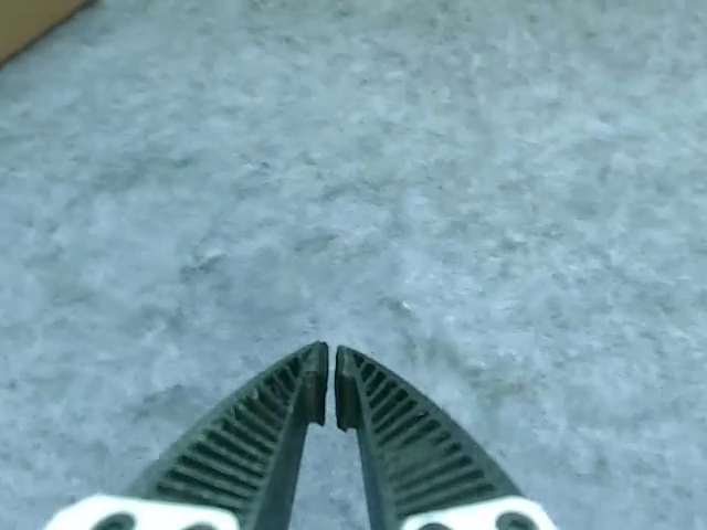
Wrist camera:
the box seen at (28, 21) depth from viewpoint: 9.1in.
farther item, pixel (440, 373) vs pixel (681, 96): Pixel (681, 96).
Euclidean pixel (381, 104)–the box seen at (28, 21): 6.9in.
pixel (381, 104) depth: 8.0in.
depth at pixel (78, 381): 6.7in.
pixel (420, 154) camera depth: 7.5in.
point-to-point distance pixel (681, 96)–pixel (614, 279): 3.2in.
